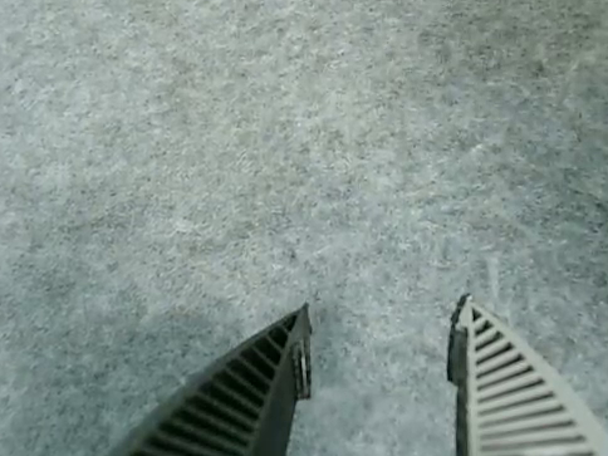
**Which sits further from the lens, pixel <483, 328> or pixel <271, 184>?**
Looks like pixel <271, 184>.

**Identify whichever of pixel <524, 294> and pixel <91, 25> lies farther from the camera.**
The farther one is pixel <91, 25>.

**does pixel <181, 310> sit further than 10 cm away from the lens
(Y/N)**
Y

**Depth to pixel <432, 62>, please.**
The camera is 22.6 cm from pixel <432, 62>.

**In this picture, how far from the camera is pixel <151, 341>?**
19.1 cm, roughly.

